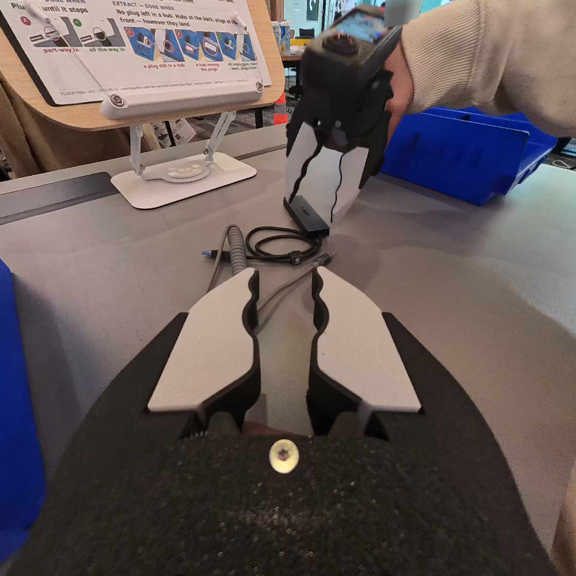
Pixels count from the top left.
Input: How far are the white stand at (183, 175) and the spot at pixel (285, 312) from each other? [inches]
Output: Somewhere around 13.6 in.
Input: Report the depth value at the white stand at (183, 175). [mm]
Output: Approximately 425 mm.
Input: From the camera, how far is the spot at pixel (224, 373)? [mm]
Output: Close to 70 mm.
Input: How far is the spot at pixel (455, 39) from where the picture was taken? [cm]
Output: I'd estimate 22.6 cm.
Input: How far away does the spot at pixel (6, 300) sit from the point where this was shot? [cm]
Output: The depth is 21.7 cm.
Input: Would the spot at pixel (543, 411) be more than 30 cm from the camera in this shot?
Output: no
